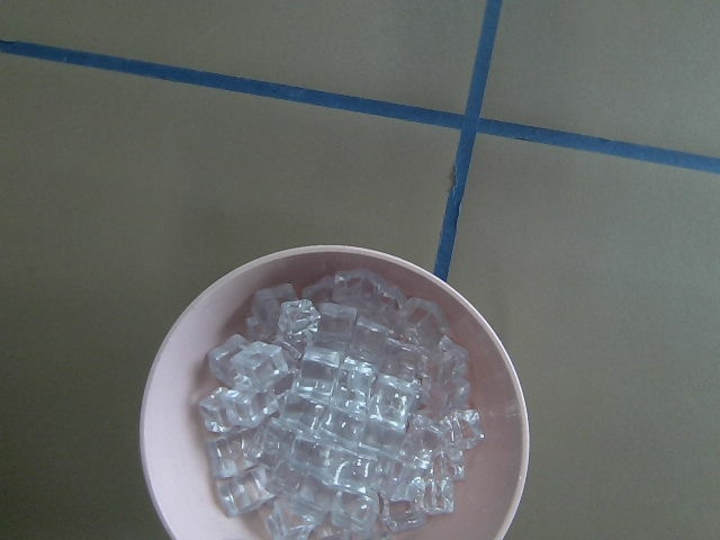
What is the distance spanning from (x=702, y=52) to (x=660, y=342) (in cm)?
19.6

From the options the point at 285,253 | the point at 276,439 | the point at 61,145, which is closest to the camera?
the point at 285,253

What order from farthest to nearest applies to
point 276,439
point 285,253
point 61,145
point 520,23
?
1. point 61,145
2. point 520,23
3. point 276,439
4. point 285,253

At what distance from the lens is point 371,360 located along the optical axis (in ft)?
1.030

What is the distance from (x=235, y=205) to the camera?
1.209ft

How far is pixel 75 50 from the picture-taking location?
37.1 centimetres

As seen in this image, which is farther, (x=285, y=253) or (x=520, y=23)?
(x=520, y=23)

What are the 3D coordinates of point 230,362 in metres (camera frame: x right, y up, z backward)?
(-0.080, -0.058, -0.318)

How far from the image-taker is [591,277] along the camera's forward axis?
13.98 inches

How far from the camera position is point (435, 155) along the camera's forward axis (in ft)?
1.175

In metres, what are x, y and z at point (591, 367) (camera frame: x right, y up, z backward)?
(0.158, -0.068, -0.358)

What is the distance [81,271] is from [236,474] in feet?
0.610

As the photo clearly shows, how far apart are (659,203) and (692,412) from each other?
0.476 feet

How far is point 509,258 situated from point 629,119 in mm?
122

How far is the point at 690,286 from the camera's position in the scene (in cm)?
35.1

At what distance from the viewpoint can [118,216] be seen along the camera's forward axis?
0.374m

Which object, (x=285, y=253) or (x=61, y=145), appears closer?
(x=285, y=253)

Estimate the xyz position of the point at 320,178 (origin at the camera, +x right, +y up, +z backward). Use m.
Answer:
(-0.029, 0.063, -0.364)

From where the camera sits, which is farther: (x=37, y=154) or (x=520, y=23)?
(x=37, y=154)

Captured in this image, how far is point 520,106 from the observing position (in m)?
0.353

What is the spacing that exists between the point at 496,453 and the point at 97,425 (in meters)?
0.283

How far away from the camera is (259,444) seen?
12.49 inches

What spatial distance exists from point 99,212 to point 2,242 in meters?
0.077
